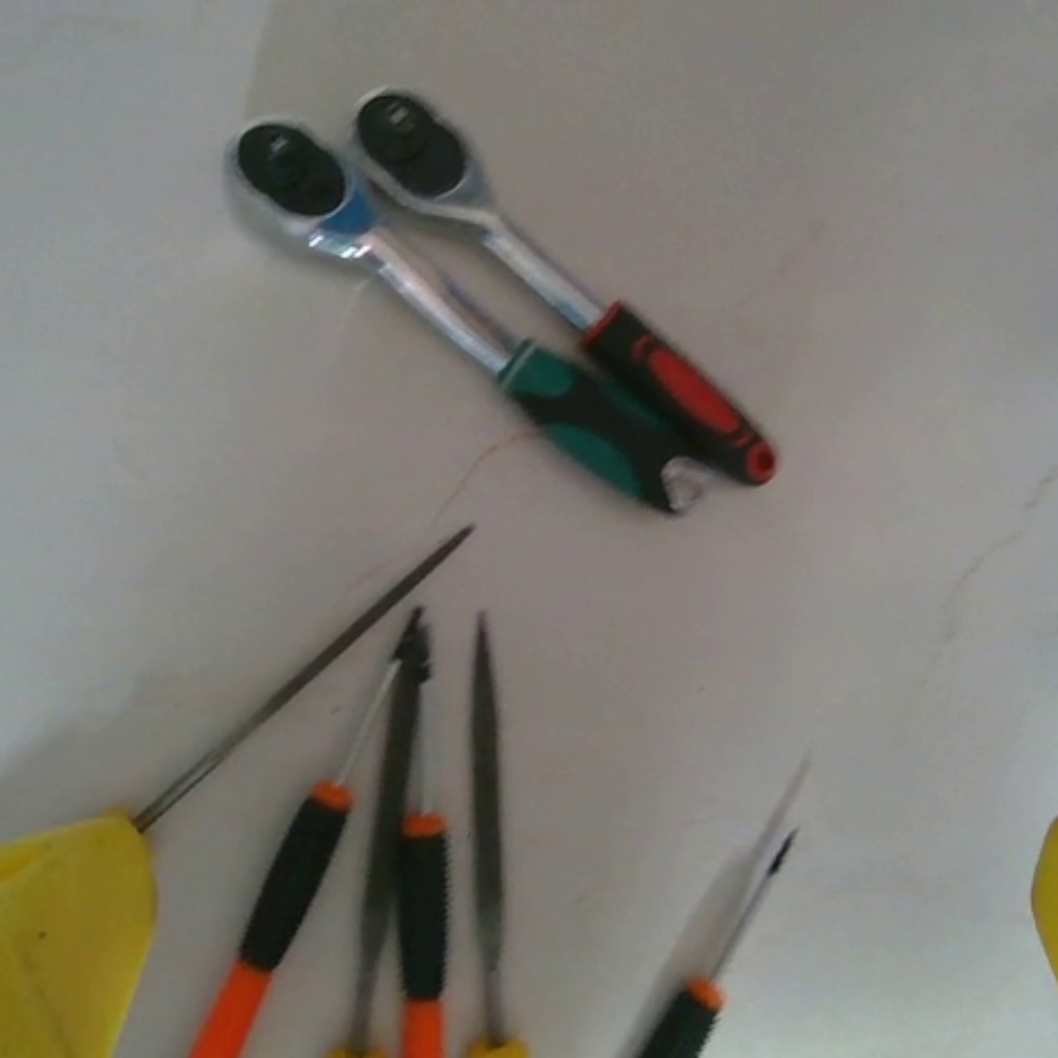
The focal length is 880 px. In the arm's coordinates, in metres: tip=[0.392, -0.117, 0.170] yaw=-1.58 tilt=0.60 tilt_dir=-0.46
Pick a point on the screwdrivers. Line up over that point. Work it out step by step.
Screwdrivers: at (420, 920)
Where the gripper would land: (431, 715)
Error right in the image ≈ -0.005 m
Error up in the image ≈ -0.051 m
Image right, in the arm's axes = (cos(yaw), sin(yaw)) = (cos(-1.58), sin(-1.58)) = (-0.009, -1.000)
Image up, in the arm's axes = (-sin(yaw), cos(yaw)) = (1.000, -0.009)
Move = error right · image right + error up · image up = -0.005 · (-0.009, -1.000) + (-0.051) · (1.000, -0.009) = (-0.051, 0.005) m
Target = tip + move = (0.392, -0.117) + (-0.051, 0.005) = (0.341, -0.112) m
Distance to move = √((-0.051)² + 0.005²) = 0.051 m
Lined up before moving (within 0.02 m)? 0.051 ≥ 0.02, so no
